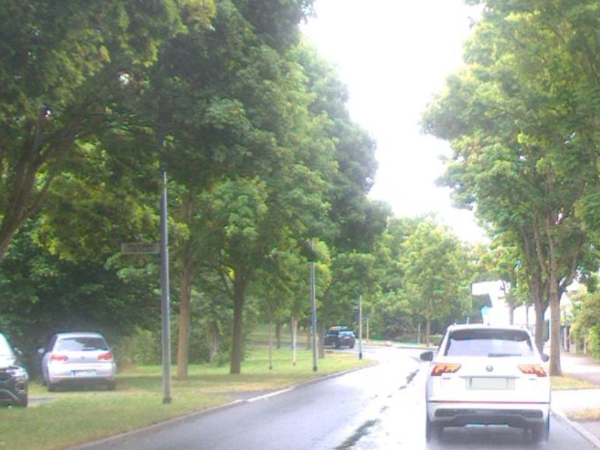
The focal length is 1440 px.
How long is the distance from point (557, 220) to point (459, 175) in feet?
24.2

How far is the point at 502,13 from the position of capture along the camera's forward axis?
26.7 m

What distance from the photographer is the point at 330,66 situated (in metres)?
50.5

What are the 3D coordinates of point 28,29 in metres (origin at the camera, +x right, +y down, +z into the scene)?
(-3.20, -2.20, 17.93)

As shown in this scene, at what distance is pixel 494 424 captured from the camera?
19.5 meters

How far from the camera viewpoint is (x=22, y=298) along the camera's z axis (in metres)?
41.7

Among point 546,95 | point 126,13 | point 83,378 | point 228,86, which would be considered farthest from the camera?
point 83,378

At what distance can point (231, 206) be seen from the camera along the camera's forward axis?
1519 inches

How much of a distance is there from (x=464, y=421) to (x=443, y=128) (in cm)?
897

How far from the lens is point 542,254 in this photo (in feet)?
147

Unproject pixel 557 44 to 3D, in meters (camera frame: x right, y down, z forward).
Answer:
(4.94, -3.34, 27.58)

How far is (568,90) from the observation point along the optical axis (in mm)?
25720

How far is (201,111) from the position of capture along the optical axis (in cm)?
2345

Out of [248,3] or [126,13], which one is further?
[248,3]

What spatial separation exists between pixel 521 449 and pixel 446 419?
1115 millimetres

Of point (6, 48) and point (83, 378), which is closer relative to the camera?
point (6, 48)

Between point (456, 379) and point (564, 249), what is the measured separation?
25.0 meters

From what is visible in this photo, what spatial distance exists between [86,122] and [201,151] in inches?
88.9

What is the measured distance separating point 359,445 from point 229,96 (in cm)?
672

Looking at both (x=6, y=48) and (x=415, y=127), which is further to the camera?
(x=415, y=127)

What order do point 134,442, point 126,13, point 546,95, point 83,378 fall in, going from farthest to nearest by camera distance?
point 83,378 > point 546,95 > point 134,442 > point 126,13

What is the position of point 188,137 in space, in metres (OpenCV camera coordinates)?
(-1.88, -1.41, 25.31)

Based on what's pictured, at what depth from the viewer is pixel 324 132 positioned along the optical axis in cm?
4173
